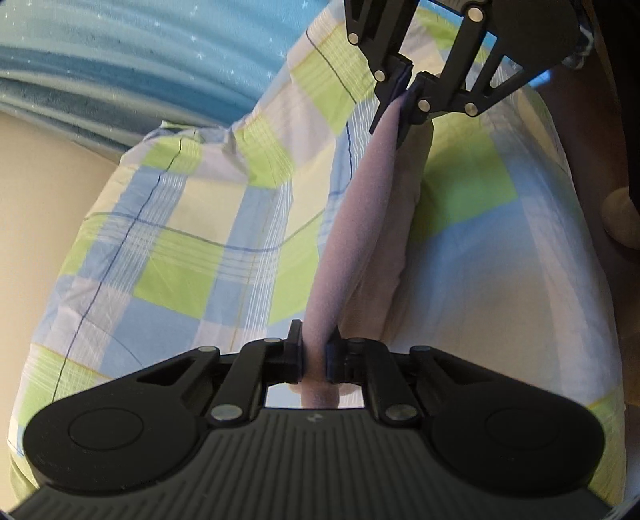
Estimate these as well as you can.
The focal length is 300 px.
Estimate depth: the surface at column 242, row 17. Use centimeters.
roughly 56.8 centimeters

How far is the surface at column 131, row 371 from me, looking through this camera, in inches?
roughly 16.4 inches

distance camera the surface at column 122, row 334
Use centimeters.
roughly 44.7 centimeters

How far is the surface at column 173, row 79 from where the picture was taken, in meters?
roughly 0.721 meters

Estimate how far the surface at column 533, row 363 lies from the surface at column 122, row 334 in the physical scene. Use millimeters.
roughly 580 millimeters

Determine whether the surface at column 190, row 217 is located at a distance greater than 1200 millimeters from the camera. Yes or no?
no

